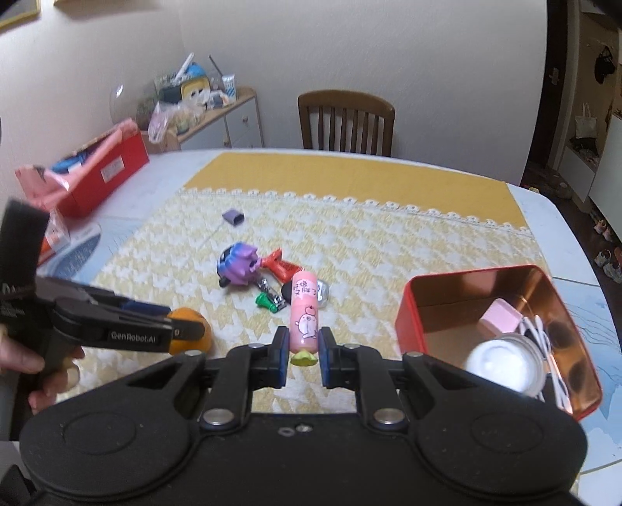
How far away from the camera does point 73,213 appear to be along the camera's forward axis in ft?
1.78

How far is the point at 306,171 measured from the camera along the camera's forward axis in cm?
55.2

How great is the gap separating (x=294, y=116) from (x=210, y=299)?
1.12 m

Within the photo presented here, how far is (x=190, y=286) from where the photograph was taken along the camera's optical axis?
36.1cm

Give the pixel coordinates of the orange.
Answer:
(189,315)

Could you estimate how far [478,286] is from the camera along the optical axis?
27.4 centimetres

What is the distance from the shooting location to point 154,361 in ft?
0.93

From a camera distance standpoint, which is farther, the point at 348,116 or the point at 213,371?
the point at 348,116

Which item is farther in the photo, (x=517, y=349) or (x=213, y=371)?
(x=517, y=349)

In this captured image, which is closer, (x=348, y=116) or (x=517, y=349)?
(x=517, y=349)

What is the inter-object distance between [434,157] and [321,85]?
0.59 meters

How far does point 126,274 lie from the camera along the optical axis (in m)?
0.39

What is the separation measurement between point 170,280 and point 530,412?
1.322ft

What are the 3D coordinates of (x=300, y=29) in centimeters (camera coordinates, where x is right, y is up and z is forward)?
(-2.0, 96.6, 89.6)

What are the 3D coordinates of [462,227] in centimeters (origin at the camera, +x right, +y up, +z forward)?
(24.5, 6.0, 40.2)

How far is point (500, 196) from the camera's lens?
0.46 m

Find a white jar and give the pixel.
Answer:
(505,362)

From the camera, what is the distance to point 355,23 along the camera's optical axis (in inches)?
32.61

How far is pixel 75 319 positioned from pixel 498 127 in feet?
4.64

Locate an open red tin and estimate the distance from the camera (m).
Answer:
(485,288), 0.279 m

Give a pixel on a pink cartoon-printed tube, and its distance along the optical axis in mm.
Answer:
[305, 311], 144 mm
